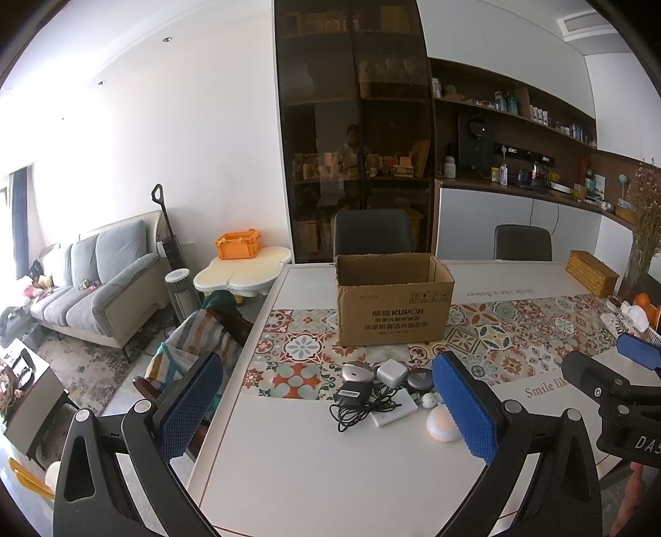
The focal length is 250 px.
nearer to lens (the draped chair @ <194, 342> / the white table @ <309, 475>): The white table.
greater camera distance (the pink round light @ <440, 423>, the open cardboard box @ <392, 302>): The open cardboard box.
distance from camera to the white flat box @ <404, 412>: 36.0 centimetres.
the white cube charger @ <391, 371> observed depth: 42.9 centimetres.
camera depth of the surface at <214, 207>: 177.7 centimetres.
